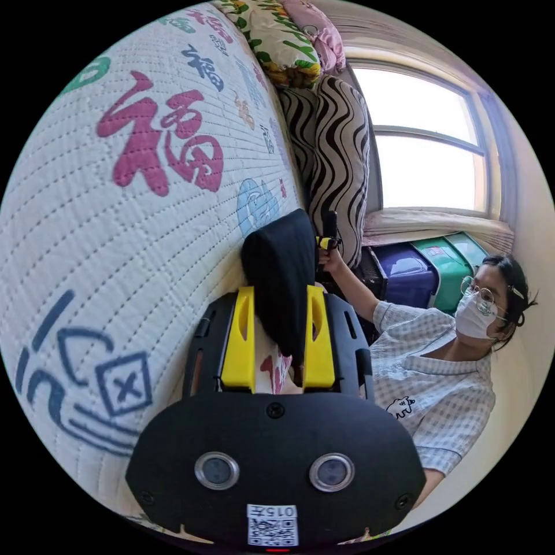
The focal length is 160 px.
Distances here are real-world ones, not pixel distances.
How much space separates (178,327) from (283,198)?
42.4cm

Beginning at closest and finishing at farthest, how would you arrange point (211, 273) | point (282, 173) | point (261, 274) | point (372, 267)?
point (211, 273)
point (261, 274)
point (282, 173)
point (372, 267)

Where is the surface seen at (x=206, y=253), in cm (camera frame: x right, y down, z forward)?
(-6.9, -2.8, 14.4)

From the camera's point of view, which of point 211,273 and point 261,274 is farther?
point 261,274

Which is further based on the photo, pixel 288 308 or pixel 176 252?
pixel 288 308

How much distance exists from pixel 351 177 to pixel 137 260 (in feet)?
3.266

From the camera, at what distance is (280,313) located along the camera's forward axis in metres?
0.223

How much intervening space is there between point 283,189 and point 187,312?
43.8cm

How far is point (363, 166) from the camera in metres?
0.736

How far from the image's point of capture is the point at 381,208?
1.315 metres

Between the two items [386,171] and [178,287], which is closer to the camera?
[178,287]

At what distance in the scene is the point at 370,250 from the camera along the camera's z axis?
116.0cm

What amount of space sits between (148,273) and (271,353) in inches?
9.64

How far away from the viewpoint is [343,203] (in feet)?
2.571

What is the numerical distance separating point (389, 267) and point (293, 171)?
3.076 ft

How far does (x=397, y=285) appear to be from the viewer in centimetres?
93.5

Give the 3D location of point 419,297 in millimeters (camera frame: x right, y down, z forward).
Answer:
(1024, 104, 922)

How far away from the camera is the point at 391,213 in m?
1.256

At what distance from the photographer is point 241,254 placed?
20.3 centimetres

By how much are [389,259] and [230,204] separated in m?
1.329

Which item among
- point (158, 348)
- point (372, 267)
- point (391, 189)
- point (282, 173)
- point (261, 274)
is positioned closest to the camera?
point (158, 348)

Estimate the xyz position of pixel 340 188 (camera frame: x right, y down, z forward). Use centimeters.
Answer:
(33.0, -50.9, 74.9)

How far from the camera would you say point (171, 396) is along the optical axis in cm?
8.8
